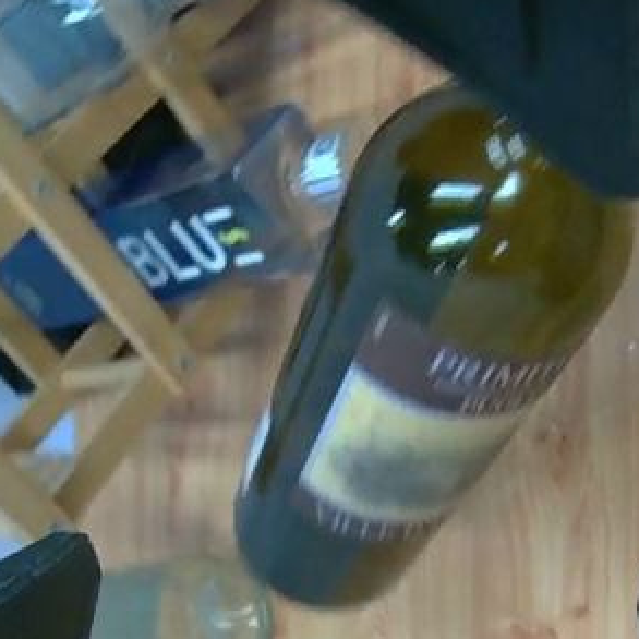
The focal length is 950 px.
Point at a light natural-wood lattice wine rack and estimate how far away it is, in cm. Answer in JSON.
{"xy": [9, 491], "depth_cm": 40.1}
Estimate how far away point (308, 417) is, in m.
0.268
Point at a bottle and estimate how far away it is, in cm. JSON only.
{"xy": [478, 249], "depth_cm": 21.2}
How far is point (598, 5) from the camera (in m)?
0.168
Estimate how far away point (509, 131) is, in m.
0.202
